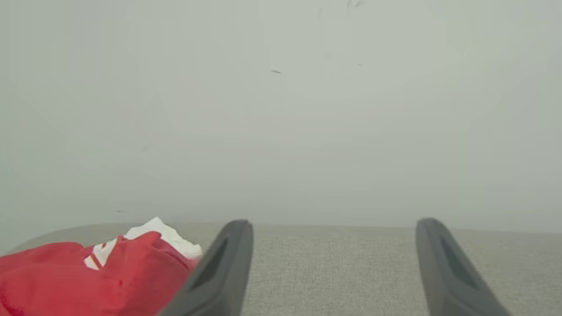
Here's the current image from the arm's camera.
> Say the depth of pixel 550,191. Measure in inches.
23.2 inches
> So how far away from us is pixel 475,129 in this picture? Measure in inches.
23.0 inches
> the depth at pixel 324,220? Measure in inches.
26.2 inches
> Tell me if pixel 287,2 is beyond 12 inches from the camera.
yep
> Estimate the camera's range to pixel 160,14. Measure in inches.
24.4 inches
